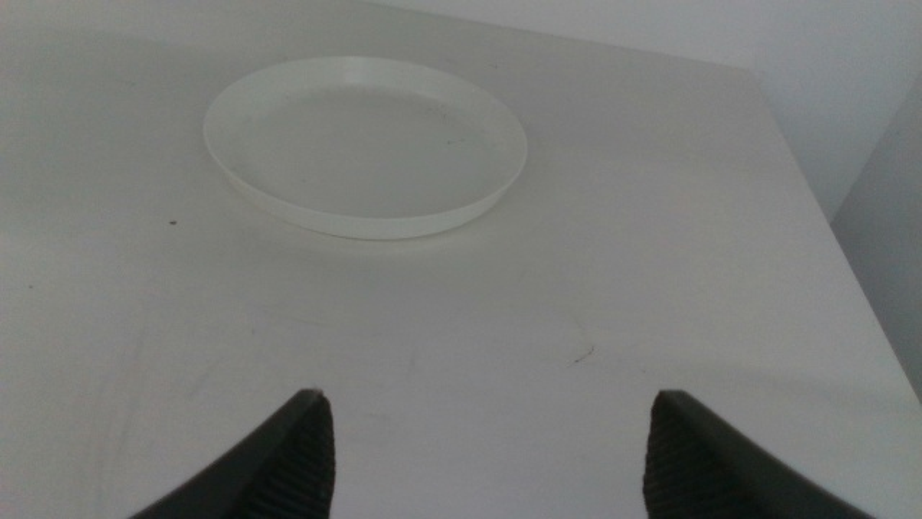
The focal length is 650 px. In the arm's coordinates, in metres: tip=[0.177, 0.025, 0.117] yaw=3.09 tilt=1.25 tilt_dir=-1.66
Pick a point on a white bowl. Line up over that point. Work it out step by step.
White bowl: pixel (365, 142)
Spot straight below the gripper: below the image
Error right in the image ~ -0.057 m
Error up in the image ~ 0.290 m
Image right, in the arm's axes = (cos(yaw), sin(yaw)) = (cos(3.09), sin(3.09)) = (-0.999, 0.052)
Image up, in the arm's axes = (-sin(yaw), cos(yaw)) = (-0.052, -0.999)
Move = error right * image right + error up * image up = -0.057 * (-0.999, 0.052) + 0.290 * (-0.052, -0.999) = (0.042, -0.293) m
New position = tip + move = (0.177, 0.025) + (0.042, -0.293) = (0.219, -0.268) m
Length of the move = sqrt(0.042**2 + (-0.293)**2) = 0.296 m
Lined up before the move (within 0.02 m)? 0.296 >= 0.02, so no
